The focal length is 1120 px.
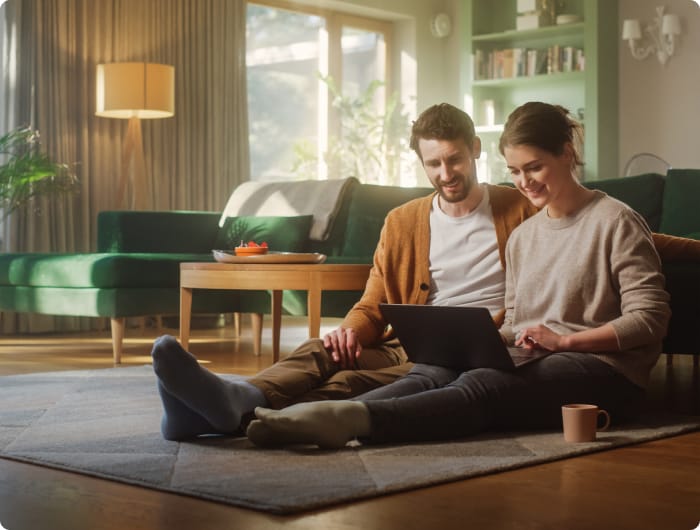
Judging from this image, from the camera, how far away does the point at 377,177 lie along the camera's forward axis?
8.12m

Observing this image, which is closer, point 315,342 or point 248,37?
point 315,342

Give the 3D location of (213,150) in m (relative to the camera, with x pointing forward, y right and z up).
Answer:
(7.02, -0.86, 0.72)

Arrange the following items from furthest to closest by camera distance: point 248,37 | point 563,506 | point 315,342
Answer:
point 248,37 > point 315,342 > point 563,506

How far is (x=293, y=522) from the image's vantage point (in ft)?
5.30

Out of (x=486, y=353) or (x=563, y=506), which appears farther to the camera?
(x=486, y=353)

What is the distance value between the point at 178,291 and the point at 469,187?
2255 millimetres

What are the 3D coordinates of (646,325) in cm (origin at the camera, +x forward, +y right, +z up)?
(229, 61, -12)

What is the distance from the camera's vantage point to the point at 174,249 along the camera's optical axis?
5.44 m

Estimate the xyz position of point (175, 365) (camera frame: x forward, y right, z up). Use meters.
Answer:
(2.09, -0.33, -0.19)

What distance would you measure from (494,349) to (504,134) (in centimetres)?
48

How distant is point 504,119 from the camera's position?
27.1 feet

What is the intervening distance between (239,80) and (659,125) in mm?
2748

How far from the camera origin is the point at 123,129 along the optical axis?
6.59 meters

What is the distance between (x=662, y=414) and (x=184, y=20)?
16.0 ft

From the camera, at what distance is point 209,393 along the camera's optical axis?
7.07 ft

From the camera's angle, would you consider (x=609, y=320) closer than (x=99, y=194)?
Yes

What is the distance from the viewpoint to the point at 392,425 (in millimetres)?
2191

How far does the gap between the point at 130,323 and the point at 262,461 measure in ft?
15.2

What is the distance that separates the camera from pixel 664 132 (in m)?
7.28

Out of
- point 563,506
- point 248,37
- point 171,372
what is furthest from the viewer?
point 248,37

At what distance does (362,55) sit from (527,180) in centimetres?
607

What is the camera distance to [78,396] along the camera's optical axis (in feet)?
10.5
